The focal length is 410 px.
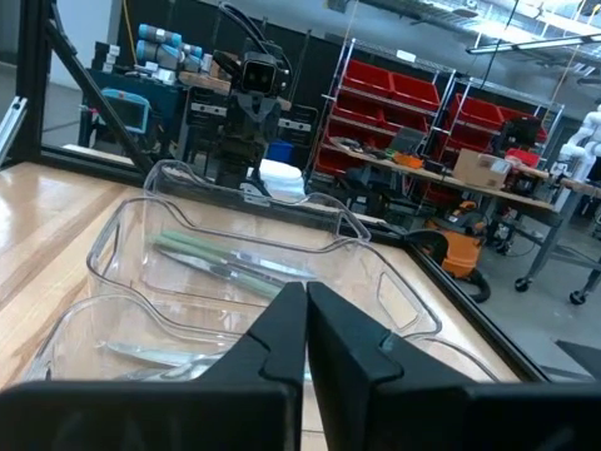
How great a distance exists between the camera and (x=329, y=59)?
3.996m

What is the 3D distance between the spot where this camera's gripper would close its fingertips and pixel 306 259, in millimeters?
331

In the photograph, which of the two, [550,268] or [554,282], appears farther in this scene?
[550,268]

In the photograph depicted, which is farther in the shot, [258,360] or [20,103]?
[20,103]

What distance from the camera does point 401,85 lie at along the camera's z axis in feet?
12.426

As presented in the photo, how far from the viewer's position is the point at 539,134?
3.826m

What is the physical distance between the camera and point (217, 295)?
0.450 m

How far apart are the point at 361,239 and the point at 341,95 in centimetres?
361.3

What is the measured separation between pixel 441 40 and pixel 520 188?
6.739 feet

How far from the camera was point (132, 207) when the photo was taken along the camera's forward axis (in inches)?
13.99

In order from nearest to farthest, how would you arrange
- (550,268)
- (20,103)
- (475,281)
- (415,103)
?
(20,103) → (475,281) → (415,103) → (550,268)

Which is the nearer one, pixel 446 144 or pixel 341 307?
pixel 341 307

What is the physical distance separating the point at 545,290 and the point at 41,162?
3.969m

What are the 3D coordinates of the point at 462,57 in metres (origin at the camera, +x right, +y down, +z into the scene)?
(1.749, -1.832, 4.571)

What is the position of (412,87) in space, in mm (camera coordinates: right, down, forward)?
(1002, -1251, 3772)

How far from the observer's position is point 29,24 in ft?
1.957

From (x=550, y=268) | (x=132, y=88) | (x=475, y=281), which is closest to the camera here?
(x=132, y=88)

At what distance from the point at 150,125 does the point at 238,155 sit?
1886 mm

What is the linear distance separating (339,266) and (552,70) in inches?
210.39

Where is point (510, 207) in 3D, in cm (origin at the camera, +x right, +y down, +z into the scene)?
(169.6, -14.7, 345.4)

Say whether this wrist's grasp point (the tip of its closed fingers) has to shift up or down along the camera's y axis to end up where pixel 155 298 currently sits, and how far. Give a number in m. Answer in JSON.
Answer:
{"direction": "down", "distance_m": 0.057}

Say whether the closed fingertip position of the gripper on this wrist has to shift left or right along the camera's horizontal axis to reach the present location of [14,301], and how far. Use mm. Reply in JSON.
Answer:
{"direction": "left", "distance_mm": 255}

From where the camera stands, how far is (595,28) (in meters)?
4.518

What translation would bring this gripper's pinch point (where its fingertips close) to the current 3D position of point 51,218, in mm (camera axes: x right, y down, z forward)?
(-322, -28, 387)

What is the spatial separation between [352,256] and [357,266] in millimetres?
12

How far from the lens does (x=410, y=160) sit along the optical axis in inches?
129.55

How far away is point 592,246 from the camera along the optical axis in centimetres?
413.8
